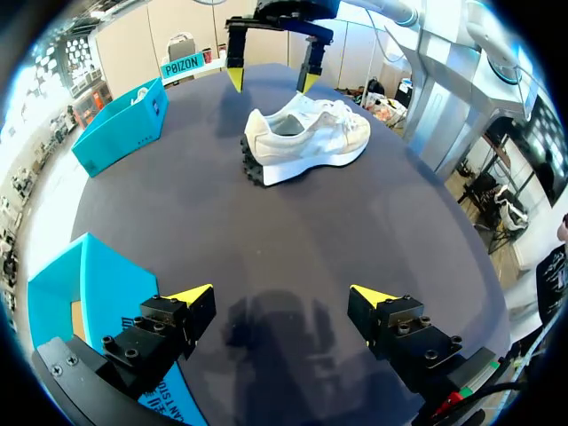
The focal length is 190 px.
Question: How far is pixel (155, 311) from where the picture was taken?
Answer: About 60 millimeters

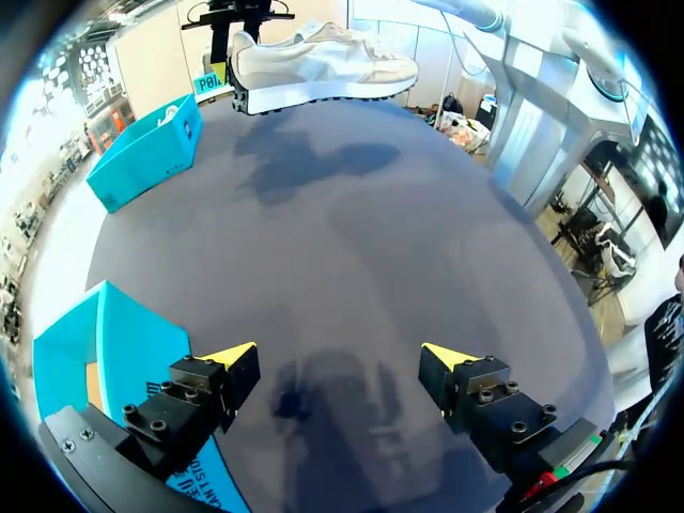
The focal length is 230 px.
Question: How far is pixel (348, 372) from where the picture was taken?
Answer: About 218 millimeters

